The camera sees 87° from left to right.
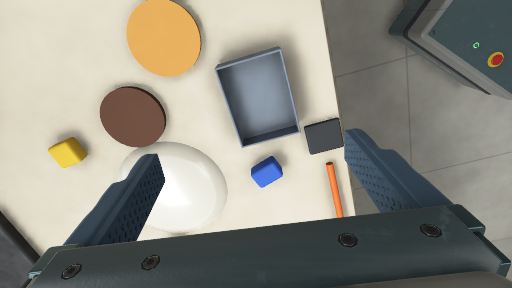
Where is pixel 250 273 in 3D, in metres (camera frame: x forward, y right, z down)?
(0.063, -0.001, 0.030)

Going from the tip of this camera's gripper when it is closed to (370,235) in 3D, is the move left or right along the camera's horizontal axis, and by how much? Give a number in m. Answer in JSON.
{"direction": "right", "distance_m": 0.031}

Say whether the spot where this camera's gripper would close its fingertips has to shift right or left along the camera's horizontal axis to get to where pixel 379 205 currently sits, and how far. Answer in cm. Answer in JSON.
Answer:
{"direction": "right", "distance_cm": 5.7}

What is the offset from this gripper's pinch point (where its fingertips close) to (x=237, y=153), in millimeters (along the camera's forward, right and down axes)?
(276, -28, 8)

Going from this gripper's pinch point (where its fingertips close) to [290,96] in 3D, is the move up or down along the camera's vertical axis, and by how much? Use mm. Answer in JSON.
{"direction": "up", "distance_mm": 72}

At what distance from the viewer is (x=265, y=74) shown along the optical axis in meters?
0.378

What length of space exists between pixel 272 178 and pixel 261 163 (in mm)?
30

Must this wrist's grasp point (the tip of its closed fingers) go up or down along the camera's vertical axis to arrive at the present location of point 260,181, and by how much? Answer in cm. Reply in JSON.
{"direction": "down", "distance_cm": 5.3}

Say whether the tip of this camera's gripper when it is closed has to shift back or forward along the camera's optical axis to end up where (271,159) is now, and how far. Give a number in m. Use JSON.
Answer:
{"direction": "forward", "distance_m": 0.264}

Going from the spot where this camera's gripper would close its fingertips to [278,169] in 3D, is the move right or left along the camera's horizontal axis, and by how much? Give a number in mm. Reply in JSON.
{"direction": "right", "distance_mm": 37}

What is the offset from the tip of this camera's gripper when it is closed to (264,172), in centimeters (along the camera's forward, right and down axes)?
(25.9, 1.6, 3.7)

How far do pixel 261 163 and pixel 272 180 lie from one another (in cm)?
3.2

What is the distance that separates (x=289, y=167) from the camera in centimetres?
45.2

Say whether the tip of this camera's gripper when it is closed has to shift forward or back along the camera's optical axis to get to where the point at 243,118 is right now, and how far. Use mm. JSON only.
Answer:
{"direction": "forward", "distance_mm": 241}

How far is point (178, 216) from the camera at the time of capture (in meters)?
0.474

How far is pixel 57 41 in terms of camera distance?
36.2 centimetres

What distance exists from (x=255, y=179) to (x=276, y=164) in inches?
1.62

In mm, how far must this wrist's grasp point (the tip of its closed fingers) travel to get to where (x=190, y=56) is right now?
252

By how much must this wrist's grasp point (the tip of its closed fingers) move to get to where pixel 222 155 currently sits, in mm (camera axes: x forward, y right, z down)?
(277, -52, 12)

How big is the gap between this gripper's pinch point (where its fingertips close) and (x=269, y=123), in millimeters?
249
